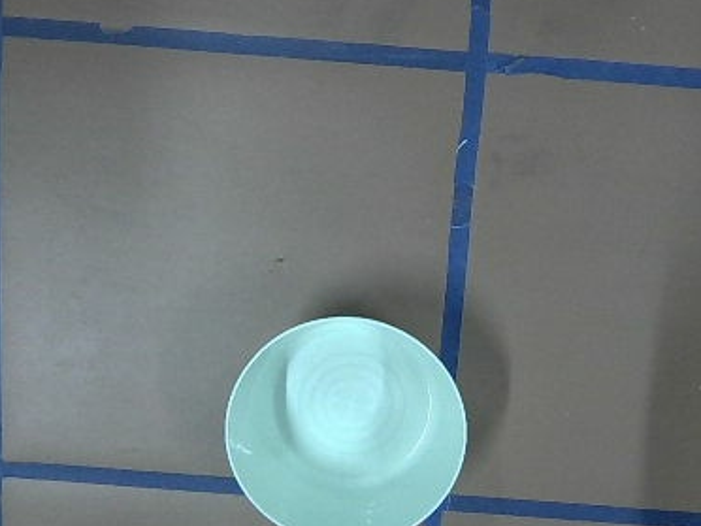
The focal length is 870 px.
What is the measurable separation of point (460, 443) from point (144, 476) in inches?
7.11

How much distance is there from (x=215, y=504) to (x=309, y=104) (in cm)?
22.7

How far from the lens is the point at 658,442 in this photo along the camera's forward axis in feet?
1.53

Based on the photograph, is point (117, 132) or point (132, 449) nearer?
point (117, 132)

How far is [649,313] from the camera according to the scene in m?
0.45

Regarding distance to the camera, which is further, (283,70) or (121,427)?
(121,427)

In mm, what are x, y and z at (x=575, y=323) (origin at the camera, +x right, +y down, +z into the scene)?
(120, 32, 458)

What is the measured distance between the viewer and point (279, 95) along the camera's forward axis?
1.466 ft

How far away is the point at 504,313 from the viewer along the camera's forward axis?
46.0 cm

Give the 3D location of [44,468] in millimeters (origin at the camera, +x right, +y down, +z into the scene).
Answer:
(-169, 114, 498)

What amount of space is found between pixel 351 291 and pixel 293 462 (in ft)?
0.32

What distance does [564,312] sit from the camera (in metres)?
0.46

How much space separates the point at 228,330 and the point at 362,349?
73 millimetres

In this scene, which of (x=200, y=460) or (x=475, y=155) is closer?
(x=475, y=155)

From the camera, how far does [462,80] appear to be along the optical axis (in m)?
0.44

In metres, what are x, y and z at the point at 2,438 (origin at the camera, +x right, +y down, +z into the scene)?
(-0.191, 0.097, 0.496)

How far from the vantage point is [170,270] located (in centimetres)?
47.0

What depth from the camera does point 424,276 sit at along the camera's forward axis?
459mm

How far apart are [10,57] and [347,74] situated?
0.563 ft

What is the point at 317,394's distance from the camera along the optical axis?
475 mm

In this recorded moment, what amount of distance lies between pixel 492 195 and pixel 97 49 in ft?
0.70
